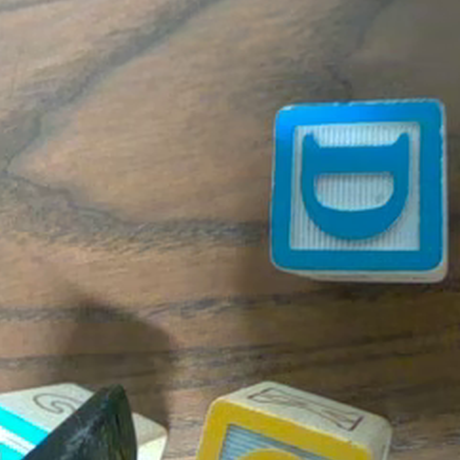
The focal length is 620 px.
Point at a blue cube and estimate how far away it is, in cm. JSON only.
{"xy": [360, 151], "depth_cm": 10.8}
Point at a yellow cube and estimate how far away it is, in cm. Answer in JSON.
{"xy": [293, 449], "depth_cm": 10.2}
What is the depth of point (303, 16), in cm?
15.0
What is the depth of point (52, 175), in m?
0.161
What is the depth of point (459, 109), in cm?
13.6
